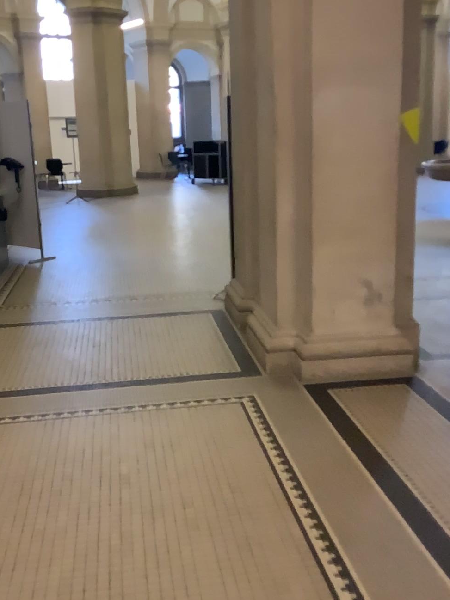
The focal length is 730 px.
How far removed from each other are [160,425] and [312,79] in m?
2.12

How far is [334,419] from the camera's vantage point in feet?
13.0

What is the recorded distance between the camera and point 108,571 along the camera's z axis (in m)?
2.62

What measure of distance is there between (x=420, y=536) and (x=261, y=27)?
9.87ft

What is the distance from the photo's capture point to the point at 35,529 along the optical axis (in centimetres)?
290

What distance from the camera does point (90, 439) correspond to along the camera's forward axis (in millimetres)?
3736

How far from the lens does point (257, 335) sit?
4.91 meters

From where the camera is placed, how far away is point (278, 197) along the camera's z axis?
4616 millimetres

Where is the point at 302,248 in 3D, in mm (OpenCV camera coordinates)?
(467, -307, 4424)

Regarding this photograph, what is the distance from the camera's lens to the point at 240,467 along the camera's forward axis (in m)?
3.41

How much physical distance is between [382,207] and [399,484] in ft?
5.90

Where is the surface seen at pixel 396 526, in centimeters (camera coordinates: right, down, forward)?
(66, 88, 289)

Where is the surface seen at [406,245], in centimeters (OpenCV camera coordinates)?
(112, -33, 453)

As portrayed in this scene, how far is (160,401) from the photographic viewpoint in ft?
13.9

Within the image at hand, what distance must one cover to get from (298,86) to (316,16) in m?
0.39

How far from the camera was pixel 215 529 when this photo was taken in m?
2.88
